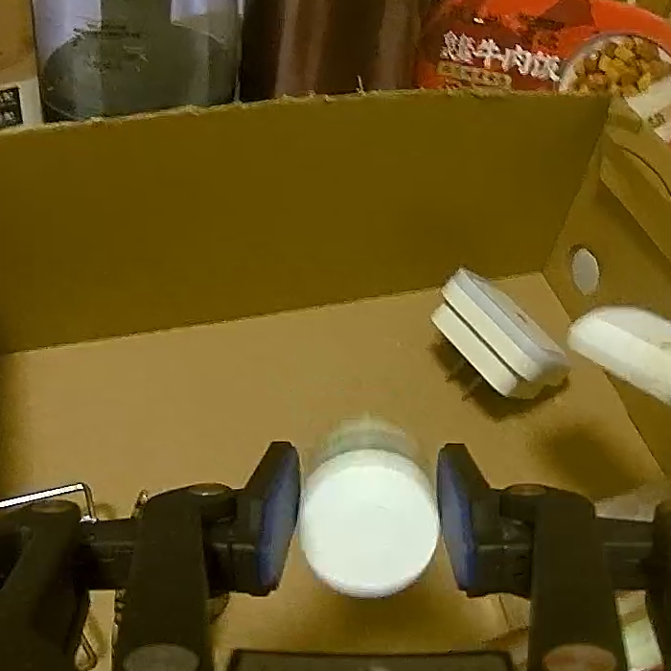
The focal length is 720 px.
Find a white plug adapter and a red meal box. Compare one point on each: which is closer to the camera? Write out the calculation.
White plug adapter: pixel (495, 337), depth ≈ 31.6 cm
Red meal box: pixel (562, 59), depth ≈ 44.8 cm
Comparison: 31.6 < 44.8
Answer: white plug adapter
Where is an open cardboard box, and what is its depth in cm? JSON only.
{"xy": [237, 194], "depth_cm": 29.8}
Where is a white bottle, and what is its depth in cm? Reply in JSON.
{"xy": [366, 529], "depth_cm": 12.9}
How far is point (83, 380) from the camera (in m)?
0.316
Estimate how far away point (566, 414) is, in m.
0.350
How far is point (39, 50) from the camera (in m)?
0.341
